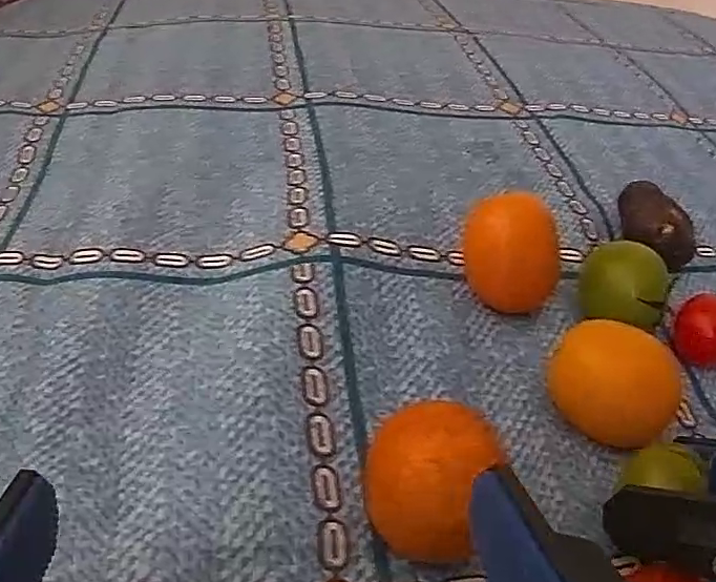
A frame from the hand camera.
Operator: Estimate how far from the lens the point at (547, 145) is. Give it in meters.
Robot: 0.326 meters, roughly.
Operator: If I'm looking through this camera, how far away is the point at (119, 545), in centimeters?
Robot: It's roughly 14.4 centimeters from the lens.
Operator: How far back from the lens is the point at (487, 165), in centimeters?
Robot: Estimated at 30.4 centimeters.
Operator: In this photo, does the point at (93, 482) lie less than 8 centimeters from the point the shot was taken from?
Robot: Nope.
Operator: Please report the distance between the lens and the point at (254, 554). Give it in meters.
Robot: About 0.149 meters.
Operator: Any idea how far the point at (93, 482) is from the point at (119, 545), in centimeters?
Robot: Straight line: 2.0 centimeters.
